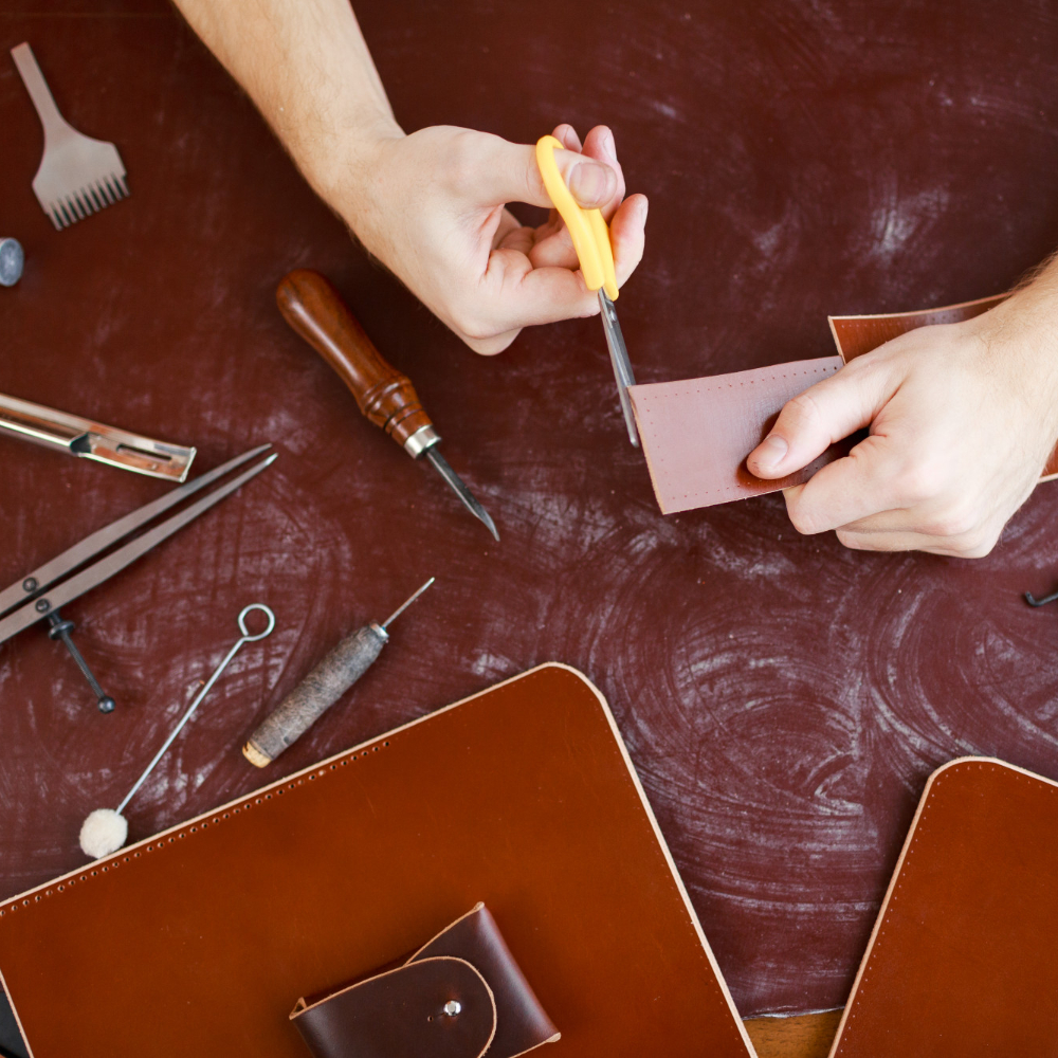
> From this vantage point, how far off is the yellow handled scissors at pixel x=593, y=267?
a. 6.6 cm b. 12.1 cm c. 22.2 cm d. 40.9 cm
d
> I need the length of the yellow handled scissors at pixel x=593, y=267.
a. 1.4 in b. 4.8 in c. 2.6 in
b
